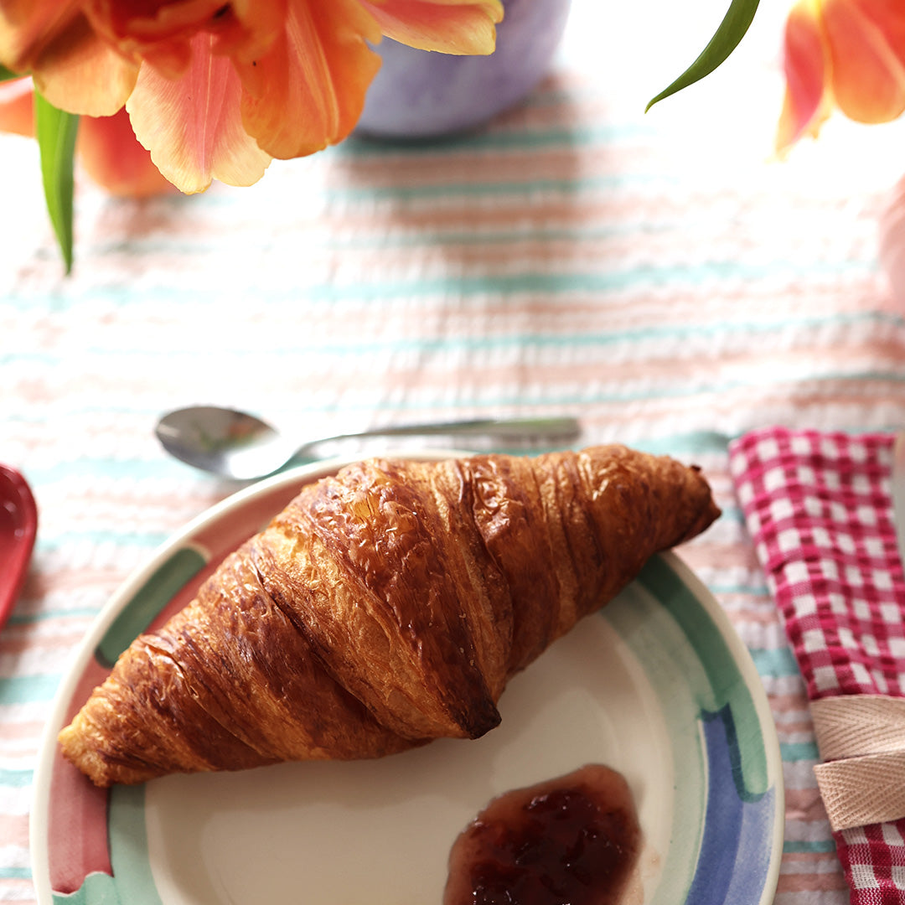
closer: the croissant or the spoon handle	the croissant
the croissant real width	74 millimeters
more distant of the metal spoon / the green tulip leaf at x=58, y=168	the metal spoon
